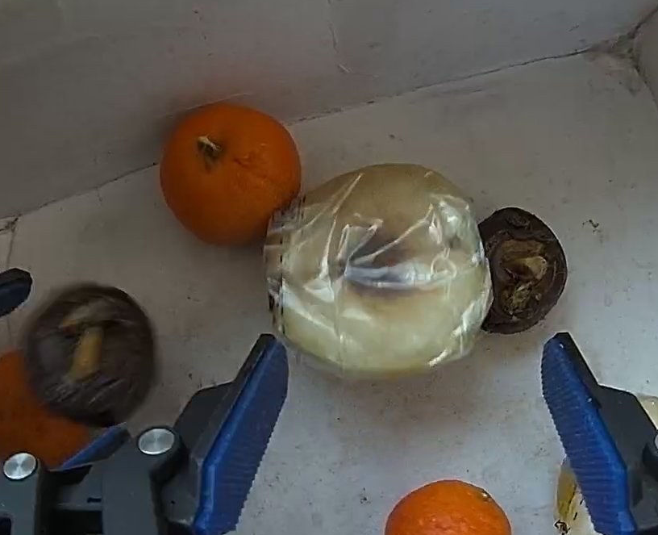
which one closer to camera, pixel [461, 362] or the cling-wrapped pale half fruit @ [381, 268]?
The cling-wrapped pale half fruit @ [381, 268], I think.
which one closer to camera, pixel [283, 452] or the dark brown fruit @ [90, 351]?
The dark brown fruit @ [90, 351], I think.
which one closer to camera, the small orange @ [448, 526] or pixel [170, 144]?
The small orange @ [448, 526], I think.
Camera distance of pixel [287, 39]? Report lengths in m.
Approximately 0.130 metres.
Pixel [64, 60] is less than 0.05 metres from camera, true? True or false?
false
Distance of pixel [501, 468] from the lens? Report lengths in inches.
The camera is 6.0 inches from pixel [501, 468].
